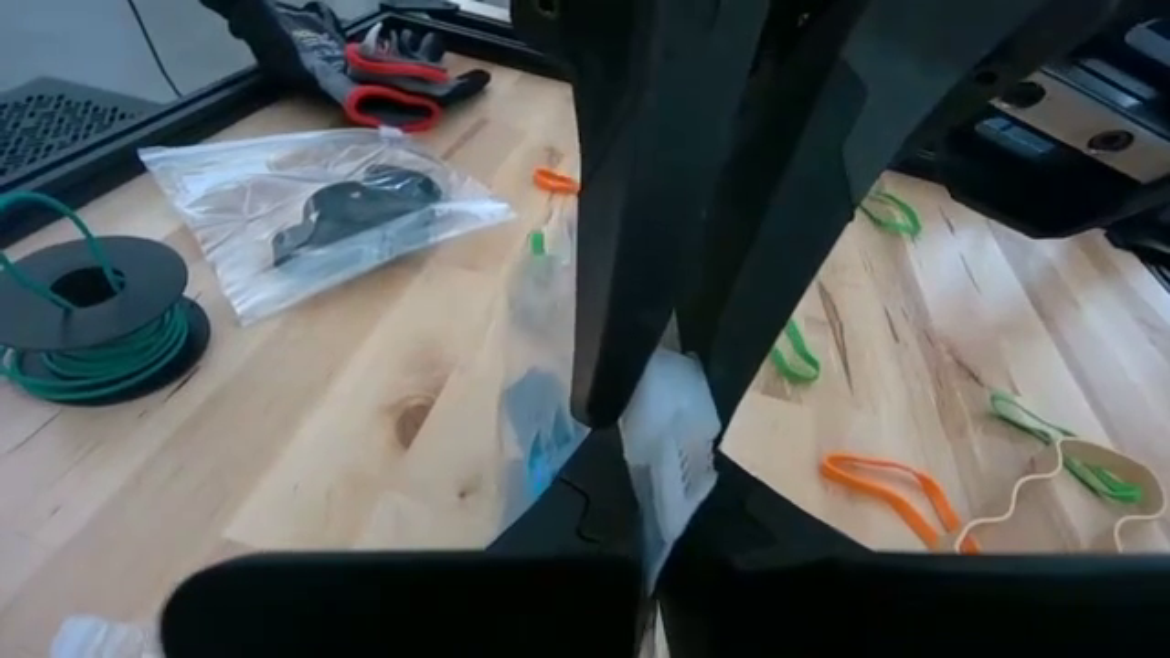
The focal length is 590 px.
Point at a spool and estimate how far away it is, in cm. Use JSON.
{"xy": [46, 328], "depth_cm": 21.7}
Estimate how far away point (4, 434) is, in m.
0.22
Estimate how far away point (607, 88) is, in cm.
9.4
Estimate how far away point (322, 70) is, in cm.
41.8
